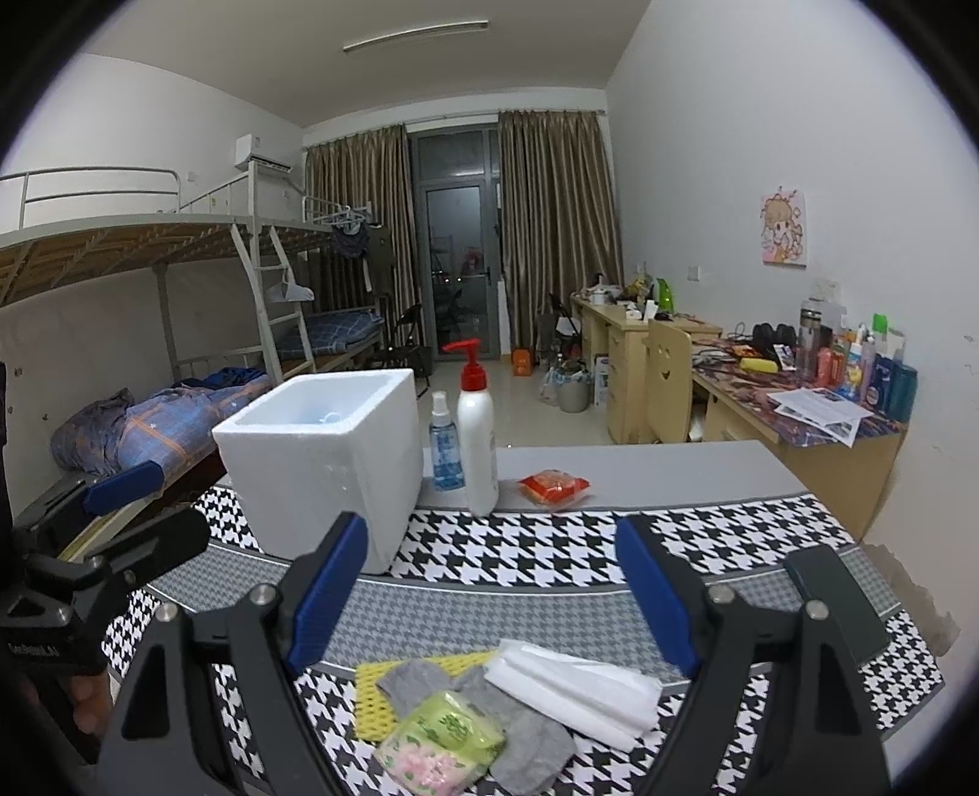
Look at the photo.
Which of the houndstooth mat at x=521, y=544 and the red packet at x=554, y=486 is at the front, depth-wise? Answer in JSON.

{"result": "houndstooth mat"}

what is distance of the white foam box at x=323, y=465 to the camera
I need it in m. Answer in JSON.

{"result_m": 0.291}

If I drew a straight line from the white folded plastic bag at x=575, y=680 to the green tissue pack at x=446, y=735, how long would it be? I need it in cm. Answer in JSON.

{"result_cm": 9.1}

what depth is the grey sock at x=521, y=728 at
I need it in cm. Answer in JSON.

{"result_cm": 17.9}

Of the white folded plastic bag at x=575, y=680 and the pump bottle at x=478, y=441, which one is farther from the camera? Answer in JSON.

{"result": "pump bottle"}

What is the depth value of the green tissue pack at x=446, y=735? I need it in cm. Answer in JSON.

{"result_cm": 16.5}

